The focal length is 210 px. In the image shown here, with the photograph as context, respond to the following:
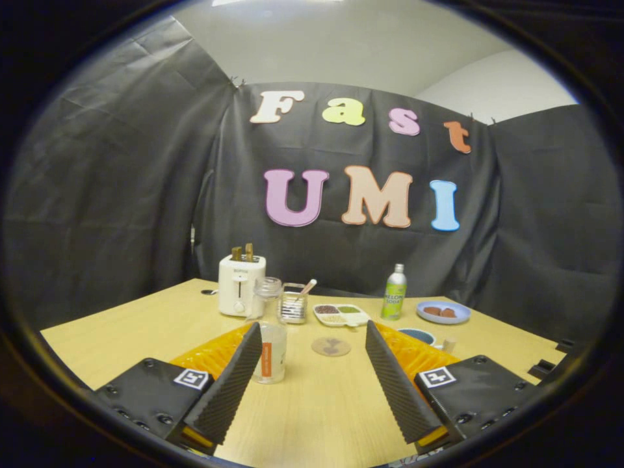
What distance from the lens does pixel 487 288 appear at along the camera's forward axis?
0.902 metres

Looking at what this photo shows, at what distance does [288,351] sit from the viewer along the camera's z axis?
365mm

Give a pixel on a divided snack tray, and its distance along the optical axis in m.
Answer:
[340, 314], 0.561 m

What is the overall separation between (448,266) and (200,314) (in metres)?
1.106

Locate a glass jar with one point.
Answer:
(268, 290)

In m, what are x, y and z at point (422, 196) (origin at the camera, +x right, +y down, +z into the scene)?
(0.574, -0.230, 0.990)

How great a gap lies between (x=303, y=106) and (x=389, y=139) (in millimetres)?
529

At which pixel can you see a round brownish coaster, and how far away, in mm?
(331, 346), 395 mm

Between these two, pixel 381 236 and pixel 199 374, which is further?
pixel 381 236

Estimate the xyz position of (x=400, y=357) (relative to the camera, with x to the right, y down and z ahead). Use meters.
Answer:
(0.046, 0.074, 0.086)

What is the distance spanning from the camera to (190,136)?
723 mm

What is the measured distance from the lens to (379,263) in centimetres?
96.6

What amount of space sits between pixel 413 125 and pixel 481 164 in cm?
54.7

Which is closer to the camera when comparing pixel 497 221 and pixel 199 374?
pixel 199 374

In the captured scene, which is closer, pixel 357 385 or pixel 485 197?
pixel 357 385

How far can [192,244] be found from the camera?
2.871 feet

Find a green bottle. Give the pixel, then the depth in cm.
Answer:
(394, 292), 56.0 cm

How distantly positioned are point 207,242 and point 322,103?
3.474ft

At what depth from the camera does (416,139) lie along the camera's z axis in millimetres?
1019

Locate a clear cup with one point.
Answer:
(271, 352)

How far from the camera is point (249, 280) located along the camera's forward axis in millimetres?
494

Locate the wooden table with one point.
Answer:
(113, 331)

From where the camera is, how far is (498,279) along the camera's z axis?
0.863 meters
